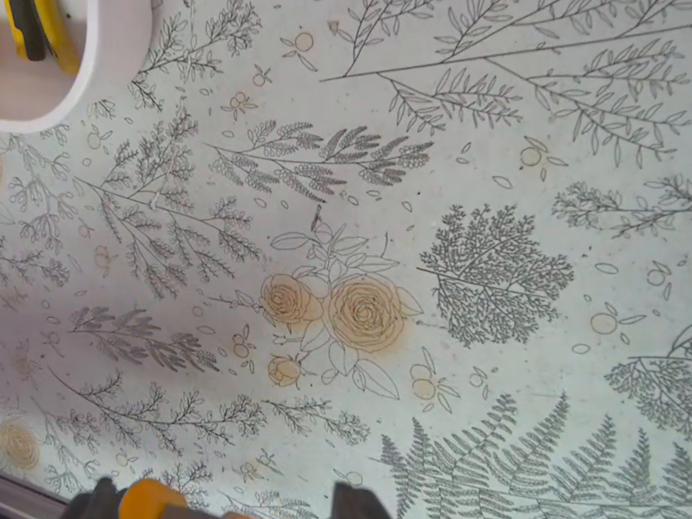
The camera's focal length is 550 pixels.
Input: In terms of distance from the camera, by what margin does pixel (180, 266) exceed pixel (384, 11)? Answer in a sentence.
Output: My estimate is 60 millimetres.
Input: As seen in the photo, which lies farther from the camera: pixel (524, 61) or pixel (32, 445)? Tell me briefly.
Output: Pixel (32, 445), by depth.
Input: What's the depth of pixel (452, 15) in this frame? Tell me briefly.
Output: Approximately 240 millimetres.
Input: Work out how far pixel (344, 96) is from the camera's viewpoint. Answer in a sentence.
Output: That's 259 millimetres.
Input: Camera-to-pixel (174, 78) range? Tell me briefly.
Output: 273 millimetres from the camera.
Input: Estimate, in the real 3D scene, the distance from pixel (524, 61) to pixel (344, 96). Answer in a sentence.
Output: It comes to 73 millimetres.
